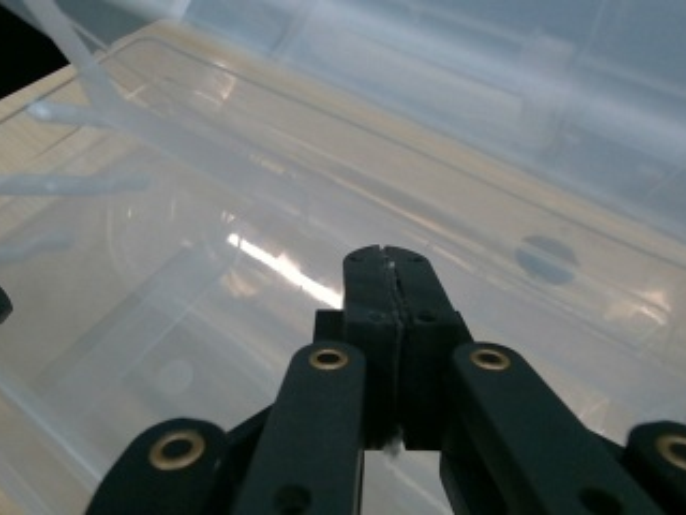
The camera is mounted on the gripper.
Question: Need depth of the point at 221,187 from the camera.
Answer: 413 mm

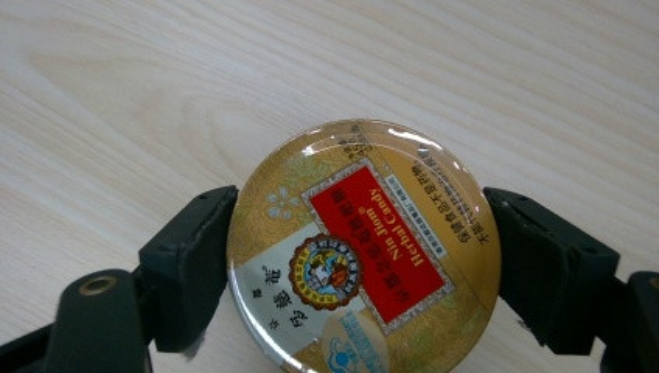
Question: Need depth of the point at 566,324 from the camera.
Answer: 64 mm

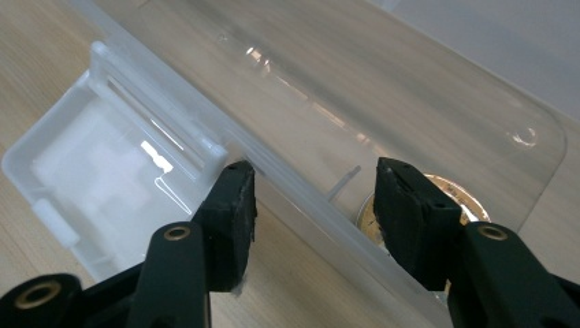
Question: Need depth of the point at 457,264 from the camera.
Answer: 71 mm

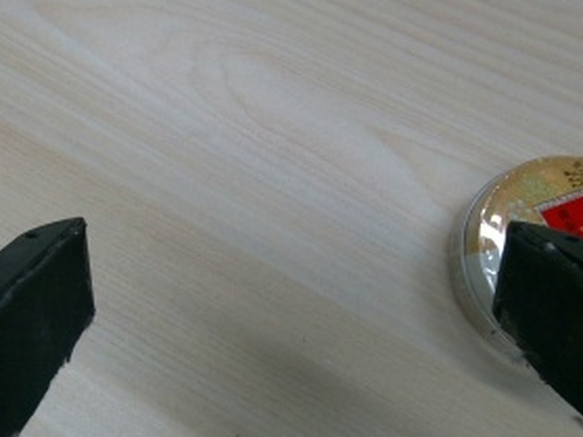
Question: Need depth of the point at 515,28 from the camera.
Answer: 210 mm

